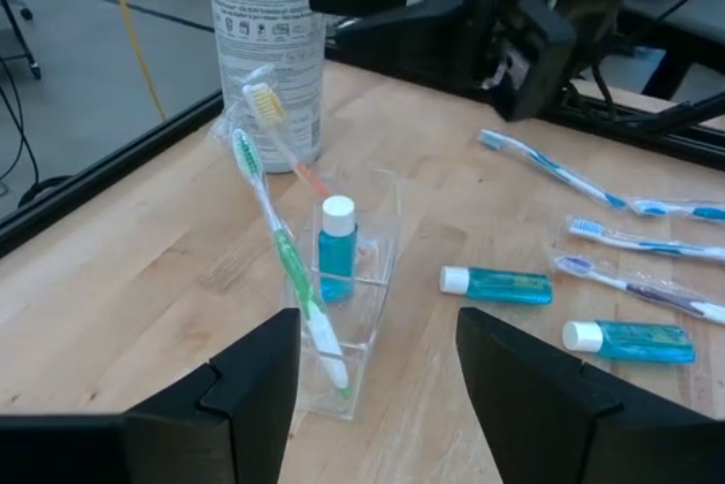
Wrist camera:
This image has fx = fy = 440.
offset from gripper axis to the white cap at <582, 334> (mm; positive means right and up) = 178, -122
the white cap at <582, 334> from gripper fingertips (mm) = 291
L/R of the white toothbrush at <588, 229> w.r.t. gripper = right
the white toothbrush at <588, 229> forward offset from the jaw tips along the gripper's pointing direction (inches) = 12
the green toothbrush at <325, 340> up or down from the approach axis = down
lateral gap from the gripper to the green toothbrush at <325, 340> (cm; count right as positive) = -2
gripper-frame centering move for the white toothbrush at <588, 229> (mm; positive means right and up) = 241, -76
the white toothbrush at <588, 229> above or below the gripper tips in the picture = above
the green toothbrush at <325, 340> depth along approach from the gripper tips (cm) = 14
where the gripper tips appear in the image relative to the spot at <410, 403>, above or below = above
